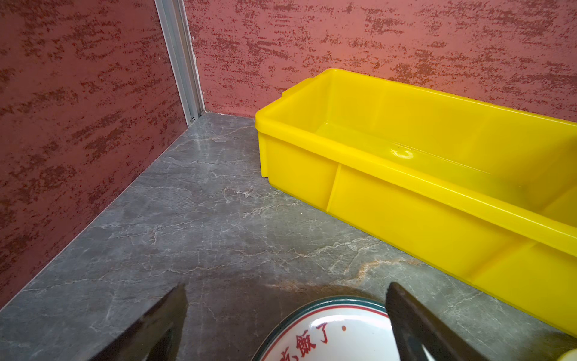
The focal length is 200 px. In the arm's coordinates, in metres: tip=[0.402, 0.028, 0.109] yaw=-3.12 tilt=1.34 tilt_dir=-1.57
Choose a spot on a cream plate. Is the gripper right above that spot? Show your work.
Cream plate: pixel (339, 327)
Spot straight below the gripper: (278, 348)
Error right in the picture ≈ 0.049 m
Error up in the picture ≈ 0.014 m
Picture right, in the arm's axes = (cos(yaw), sin(yaw)) = (cos(-3.12), sin(-3.12)) = (-1.000, -0.022)
Picture up, in the arm's axes = (-sin(yaw), cos(yaw)) = (0.022, -1.000)
Move = error right × picture right + error up × picture up = 0.049 × (-1.000, -0.022) + 0.014 × (0.022, -1.000) = (-0.049, -0.015) m
New position = tip + move = (0.402, 0.028) + (-0.049, -0.015) = (0.353, 0.013) m
Distance to move = √((-0.049)² + (-0.015)²) = 0.051 m
Lined up (within 0.02 m)? 0.051 ≥ 0.02, so no
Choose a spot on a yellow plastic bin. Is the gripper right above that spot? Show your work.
Yellow plastic bin: pixel (449, 173)
Spot straight below the gripper: (278, 348)
Error right in the picture ≈ 0.270 m
Error up in the picture ≈ 0.209 m
Picture right, in the arm's axes = (cos(yaw), sin(yaw)) = (cos(-3.12), sin(-3.12)) = (-1.000, -0.022)
Picture up, in the arm's axes = (-sin(yaw), cos(yaw)) = (0.022, -1.000)
Move = error right × picture right + error up × picture up = 0.270 × (-1.000, -0.022) + 0.209 × (0.022, -1.000) = (-0.265, -0.215) m
New position = tip + move = (0.402, 0.028) + (-0.265, -0.215) = (0.137, -0.187) m
Distance to move = √((-0.265)² + (-0.215)²) = 0.341 m
Lined up (within 0.02 m)? 0.341 ≥ 0.02, so no
